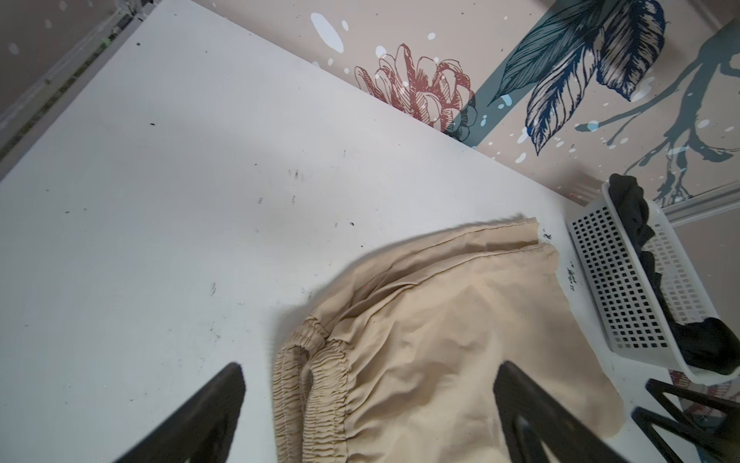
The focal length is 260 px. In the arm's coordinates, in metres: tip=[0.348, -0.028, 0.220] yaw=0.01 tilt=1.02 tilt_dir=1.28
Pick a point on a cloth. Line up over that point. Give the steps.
Cloth: pixel (451, 304)
Going straight down, the gripper lands at: (277, 374)
Gap right in the image ~ 0.235 m
Gap up in the image ~ 0.083 m
Image right, in the arm's axes = (cos(yaw), sin(yaw)) = (cos(0.01), sin(0.01)) = (1.000, 0.010)
Image up, in the arm's axes = (-sin(yaw), cos(yaw)) = (-0.010, 1.000)
Move = gap right * image right + gap up * image up = 0.235 * (1.000, 0.010) + 0.083 * (-0.010, 1.000) = (0.234, 0.085) m
Goal = tip + move = (0.348, -0.028) + (0.234, 0.085) = (0.582, 0.057) m
Length of the move = sqrt(0.234**2 + 0.085**2) = 0.249 m
Lined up to begin with (within 0.02 m)? 0.249 >= 0.02, so no
